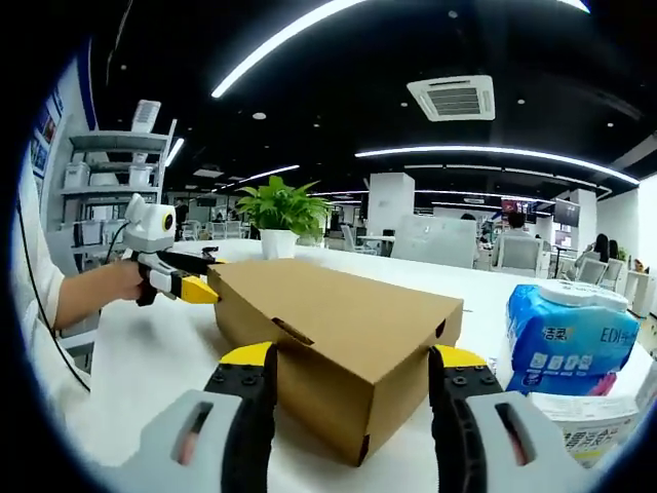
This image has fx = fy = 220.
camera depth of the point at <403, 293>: 0.2 m.
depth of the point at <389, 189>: 5.1 m.
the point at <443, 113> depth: 2.2 m.
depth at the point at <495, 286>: 0.6 m.
